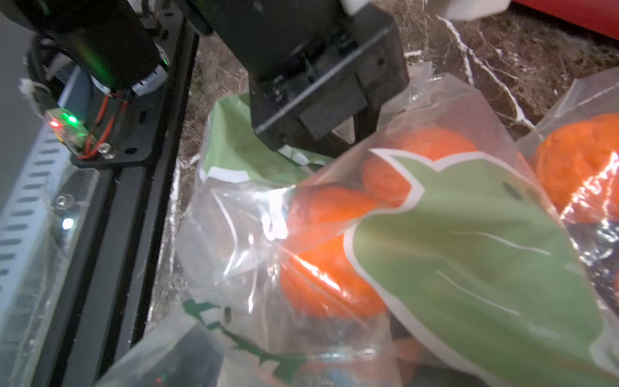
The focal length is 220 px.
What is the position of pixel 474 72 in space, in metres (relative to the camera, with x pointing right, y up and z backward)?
(0.181, 0.122, -0.236)

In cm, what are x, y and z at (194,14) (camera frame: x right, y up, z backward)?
(-4.6, 6.6, -8.6)

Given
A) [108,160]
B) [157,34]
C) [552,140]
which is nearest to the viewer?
[552,140]

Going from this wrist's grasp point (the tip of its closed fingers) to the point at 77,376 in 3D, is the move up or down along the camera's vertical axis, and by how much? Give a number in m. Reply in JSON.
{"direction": "down", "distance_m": 0.060}

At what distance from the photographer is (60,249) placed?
166 millimetres

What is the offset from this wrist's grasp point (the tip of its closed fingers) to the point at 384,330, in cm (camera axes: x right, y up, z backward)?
(2.8, 0.2, 1.3)

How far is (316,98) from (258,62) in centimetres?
3.4

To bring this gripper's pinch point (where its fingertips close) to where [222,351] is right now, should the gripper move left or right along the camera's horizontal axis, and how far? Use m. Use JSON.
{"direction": "left", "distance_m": 0.036}

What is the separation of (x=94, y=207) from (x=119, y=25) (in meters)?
0.14

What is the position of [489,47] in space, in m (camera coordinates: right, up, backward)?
(0.210, 0.157, -0.251)

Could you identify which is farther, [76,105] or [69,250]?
[76,105]

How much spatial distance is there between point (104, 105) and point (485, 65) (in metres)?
0.40

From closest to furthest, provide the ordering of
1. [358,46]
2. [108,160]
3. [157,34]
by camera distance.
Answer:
1. [358,46]
2. [108,160]
3. [157,34]

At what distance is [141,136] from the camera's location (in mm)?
197

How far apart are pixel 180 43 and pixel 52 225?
0.683ft

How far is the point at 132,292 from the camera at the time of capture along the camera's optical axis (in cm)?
15.7

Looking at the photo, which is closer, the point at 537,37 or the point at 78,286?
the point at 78,286

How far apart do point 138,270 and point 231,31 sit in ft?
0.56

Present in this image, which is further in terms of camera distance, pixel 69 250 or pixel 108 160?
pixel 108 160

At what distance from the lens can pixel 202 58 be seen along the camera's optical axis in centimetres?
24.9

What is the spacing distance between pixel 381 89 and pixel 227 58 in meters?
0.23

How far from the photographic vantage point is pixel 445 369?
0.06 metres

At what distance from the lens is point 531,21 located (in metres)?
0.27

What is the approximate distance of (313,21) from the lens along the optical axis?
0.09 meters

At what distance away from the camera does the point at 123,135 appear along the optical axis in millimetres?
198

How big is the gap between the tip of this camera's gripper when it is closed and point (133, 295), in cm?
14.3

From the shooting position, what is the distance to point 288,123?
8.8cm
